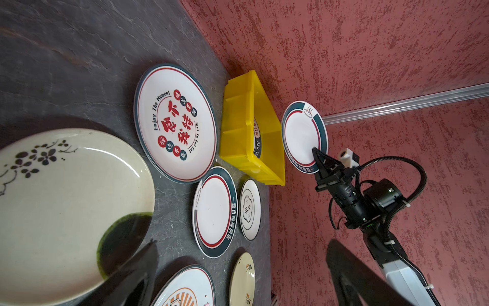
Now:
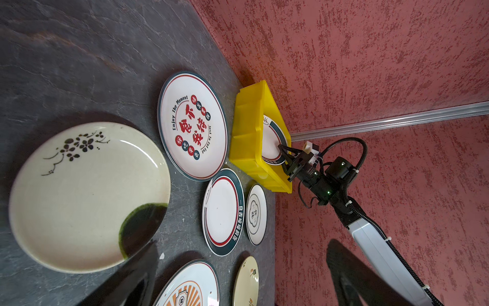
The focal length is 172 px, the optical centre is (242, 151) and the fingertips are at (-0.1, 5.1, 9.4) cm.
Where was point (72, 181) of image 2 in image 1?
[31, 201]
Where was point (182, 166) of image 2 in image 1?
[167, 170]
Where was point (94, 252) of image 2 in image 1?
[67, 277]
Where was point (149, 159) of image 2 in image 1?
[127, 166]
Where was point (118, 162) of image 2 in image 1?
[89, 172]
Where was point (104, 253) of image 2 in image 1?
[80, 277]
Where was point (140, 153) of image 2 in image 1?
[117, 161]
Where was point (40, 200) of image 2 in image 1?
out of view
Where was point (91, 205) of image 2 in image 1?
[59, 225]
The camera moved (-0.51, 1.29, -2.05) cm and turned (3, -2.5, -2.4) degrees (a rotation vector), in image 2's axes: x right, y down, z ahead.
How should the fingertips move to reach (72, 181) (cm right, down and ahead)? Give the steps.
Same point in image 1: (31, 201)
Lens distortion: small
Without the rotation = (31, 201) rotated by (-3, 2.5, 2.4) degrees = (44, 200)
Shift in x = 44 − 72 = -28 px
Pixels from centre = 44 − 242 = -198 px
Depth = (focal length × move right − pixels from centre × move ahead) / shift = (172 × (-0.51) − (-198) × (-2.05)) / (-28) = (-87.72 − 405.9) / (-28) = -493.62 / (-28) = 17.6 cm
Right of the camera ≈ -17.5 cm
Down from the camera ≈ 2.8 cm
Offset = (right, down, depth) − fingertips = (-17.5, 2.8, 17.6) − (-0.1, 5.1, 9.4) = (-17.4, -2.3, 8.2) cm
Is that point where the fingertips would close? no
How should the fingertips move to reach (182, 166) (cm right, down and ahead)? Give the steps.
Same point in image 1: (167, 170)
Lens distortion: small, but non-square pixels can throw off triangulation
Depth ≈ 30.3 cm
Right of the camera ≈ -10.5 cm
Down from the camera ≈ 2.4 cm
Offset = (right, down, depth) − fingertips = (-10.5, 2.4, 30.3) − (-0.1, 5.1, 9.4) = (-10.4, -2.7, 20.9) cm
Is that point where the fingertips would close? no
